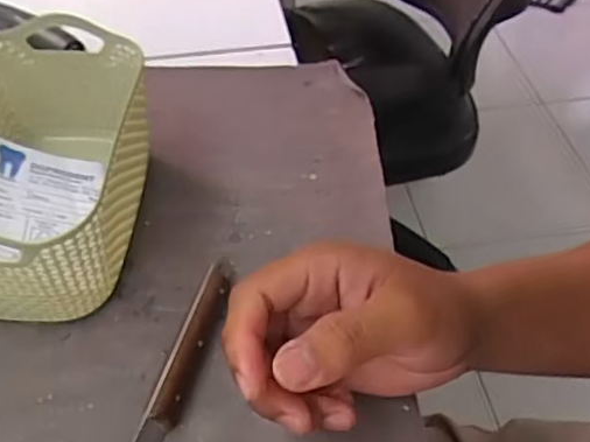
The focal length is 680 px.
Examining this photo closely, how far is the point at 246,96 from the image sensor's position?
49.8 centimetres

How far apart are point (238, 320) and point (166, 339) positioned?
103mm

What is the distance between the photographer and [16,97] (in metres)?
0.428

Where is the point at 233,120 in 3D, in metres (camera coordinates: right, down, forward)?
(-0.044, -0.072, 0.479)

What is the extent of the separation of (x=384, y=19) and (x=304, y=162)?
37.42 inches

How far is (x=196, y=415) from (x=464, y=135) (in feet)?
2.626

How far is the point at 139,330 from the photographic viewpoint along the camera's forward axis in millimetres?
365

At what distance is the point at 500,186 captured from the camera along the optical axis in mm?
1523

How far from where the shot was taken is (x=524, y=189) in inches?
60.55

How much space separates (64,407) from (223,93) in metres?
0.261

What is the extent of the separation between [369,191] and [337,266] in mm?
147

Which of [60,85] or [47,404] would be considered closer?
[47,404]

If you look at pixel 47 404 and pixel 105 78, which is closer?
pixel 47 404

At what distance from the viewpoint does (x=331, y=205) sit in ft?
1.393

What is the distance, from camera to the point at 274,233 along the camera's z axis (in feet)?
1.346

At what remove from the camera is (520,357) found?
0.363 m

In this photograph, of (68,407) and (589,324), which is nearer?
(68,407)

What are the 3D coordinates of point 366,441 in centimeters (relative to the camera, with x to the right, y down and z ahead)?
(3.3, 10.4, 33.3)

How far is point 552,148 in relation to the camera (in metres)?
1.578

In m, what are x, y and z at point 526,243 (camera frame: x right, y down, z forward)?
(0.468, 0.043, 1.437)

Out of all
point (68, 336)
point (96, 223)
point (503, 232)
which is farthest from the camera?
point (503, 232)

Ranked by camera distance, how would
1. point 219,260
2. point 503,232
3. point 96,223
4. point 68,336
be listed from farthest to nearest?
point 503,232 → point 219,260 → point 68,336 → point 96,223

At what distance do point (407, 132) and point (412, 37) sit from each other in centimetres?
43.0
